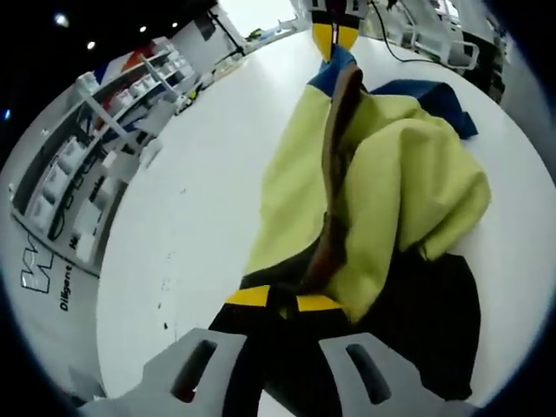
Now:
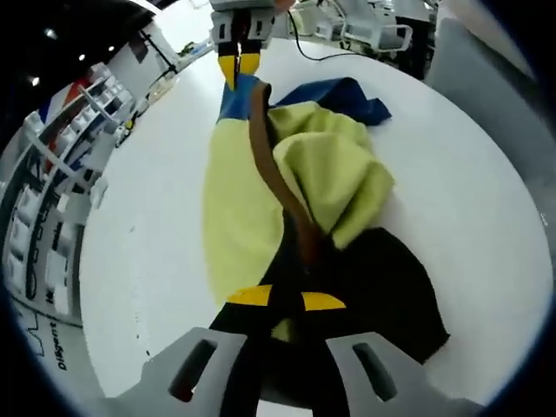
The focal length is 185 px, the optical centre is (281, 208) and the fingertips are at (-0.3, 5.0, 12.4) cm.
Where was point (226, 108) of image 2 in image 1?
[318, 79]
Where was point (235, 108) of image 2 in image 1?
[329, 81]
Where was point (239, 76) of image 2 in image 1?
[336, 49]
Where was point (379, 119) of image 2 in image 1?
[468, 134]
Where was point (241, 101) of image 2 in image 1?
[335, 76]
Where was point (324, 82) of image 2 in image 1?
[420, 81]
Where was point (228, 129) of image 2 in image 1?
[317, 102]
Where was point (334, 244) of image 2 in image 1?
[425, 253]
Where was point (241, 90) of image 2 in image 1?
[336, 64]
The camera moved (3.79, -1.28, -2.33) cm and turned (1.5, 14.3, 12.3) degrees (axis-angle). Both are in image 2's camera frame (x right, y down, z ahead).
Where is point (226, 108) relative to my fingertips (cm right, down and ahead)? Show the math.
Match in image 1: (318, 79)
Lens distortion: too large to triangulate
Depth by eye ≈ 17.6 cm
Right of the camera ≈ -6.1 cm
Down from the camera ≈ -11.1 cm
From the fingertips = (right, down, depth) − fingertips = (-6.1, -11.1, 17.6) − (-0.3, 5.0, 12.4) = (-5.8, -16.1, 5.2) cm
Between the fingers? no
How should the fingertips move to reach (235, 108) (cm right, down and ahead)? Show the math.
Match in image 1: (329, 81)
Lens distortion: too large to triangulate
Depth by eye ≈ 16.7 cm
Right of the camera ≈ -4.7 cm
Down from the camera ≈ -10.4 cm
From the fingertips = (right, down, depth) − fingertips = (-4.7, -10.4, 16.7) − (-0.3, 5.0, 12.4) = (-4.4, -15.4, 4.3) cm
Between the fingers? no
